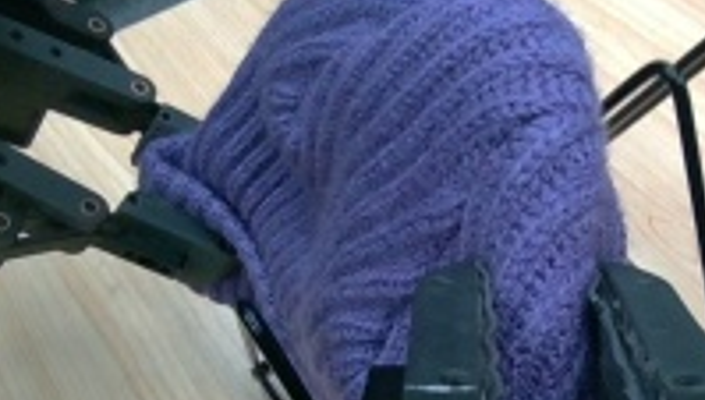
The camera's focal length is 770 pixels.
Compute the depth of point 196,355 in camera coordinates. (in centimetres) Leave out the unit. 33.4
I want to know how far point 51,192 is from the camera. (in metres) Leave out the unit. 0.207
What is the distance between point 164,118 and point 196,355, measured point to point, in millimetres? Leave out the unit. 127
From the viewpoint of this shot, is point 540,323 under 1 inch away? No.
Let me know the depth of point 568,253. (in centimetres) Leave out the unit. 10.0
